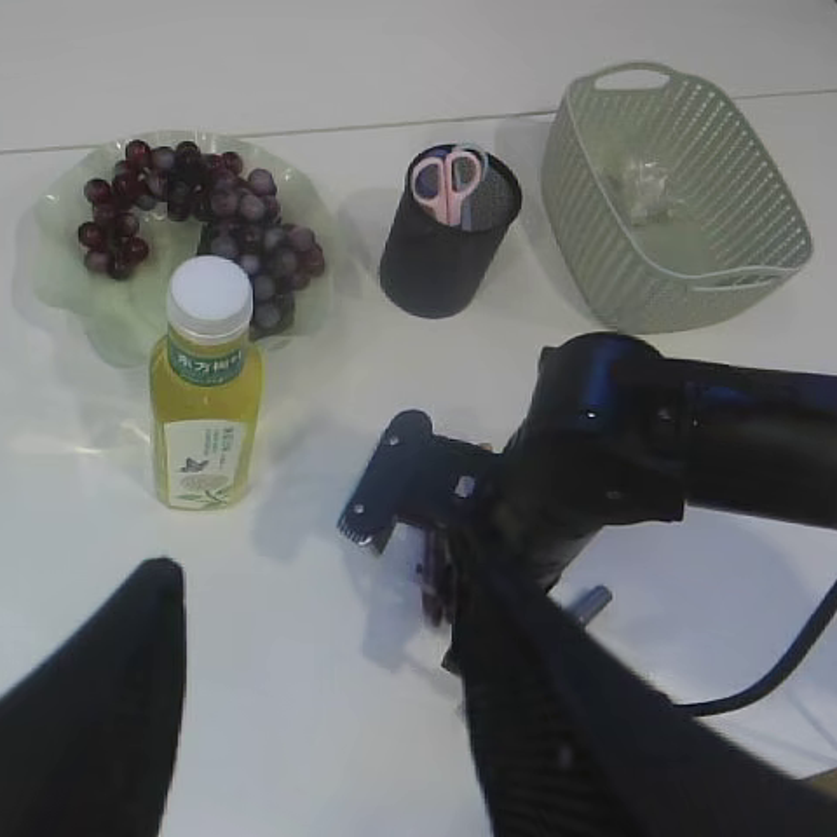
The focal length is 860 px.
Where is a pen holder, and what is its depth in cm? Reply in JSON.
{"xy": [442, 262], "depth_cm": 60.5}
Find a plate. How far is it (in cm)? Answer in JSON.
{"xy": [58, 288], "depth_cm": 58.3}
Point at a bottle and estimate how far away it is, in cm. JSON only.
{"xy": [208, 393], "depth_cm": 43.8}
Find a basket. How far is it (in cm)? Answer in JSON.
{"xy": [729, 244], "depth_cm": 70.4}
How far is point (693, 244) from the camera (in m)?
0.729
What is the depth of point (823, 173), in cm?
80.5
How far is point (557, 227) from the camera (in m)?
0.706
